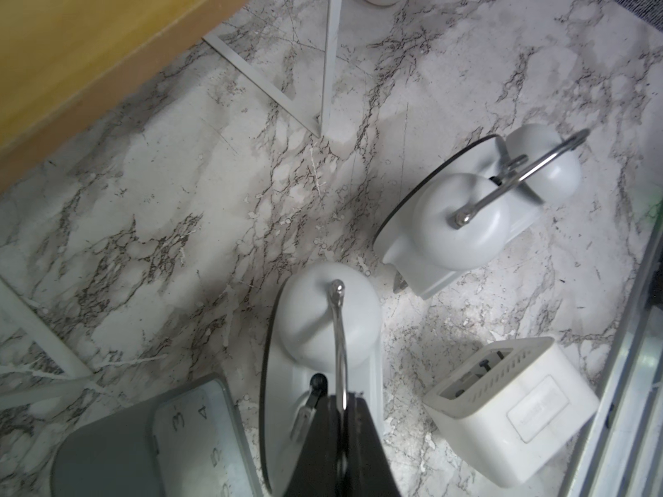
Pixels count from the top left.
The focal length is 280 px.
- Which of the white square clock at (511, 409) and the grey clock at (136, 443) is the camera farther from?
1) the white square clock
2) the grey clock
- 1)
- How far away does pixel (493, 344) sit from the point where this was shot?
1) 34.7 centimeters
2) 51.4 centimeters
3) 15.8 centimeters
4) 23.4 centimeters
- 4)
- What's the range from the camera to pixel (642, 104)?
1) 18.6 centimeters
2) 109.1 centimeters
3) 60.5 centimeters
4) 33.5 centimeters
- 4)
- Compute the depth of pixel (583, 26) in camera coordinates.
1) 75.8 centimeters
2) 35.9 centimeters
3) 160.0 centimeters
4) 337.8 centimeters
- 2)
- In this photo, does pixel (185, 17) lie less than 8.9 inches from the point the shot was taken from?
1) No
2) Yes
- 2)
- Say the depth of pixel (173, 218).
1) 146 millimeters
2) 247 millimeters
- 2)
